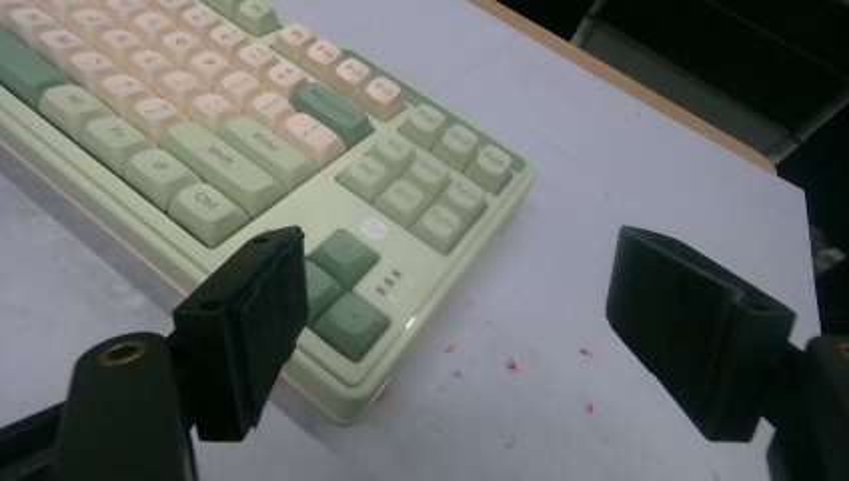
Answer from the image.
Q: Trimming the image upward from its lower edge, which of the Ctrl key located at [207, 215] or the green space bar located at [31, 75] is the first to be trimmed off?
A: the Ctrl key
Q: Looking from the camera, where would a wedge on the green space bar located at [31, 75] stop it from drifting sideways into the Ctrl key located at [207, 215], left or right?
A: right
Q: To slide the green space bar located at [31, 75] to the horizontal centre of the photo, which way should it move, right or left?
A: right
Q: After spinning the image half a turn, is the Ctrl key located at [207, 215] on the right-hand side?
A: yes
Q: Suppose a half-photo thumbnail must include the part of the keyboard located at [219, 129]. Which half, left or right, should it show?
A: left
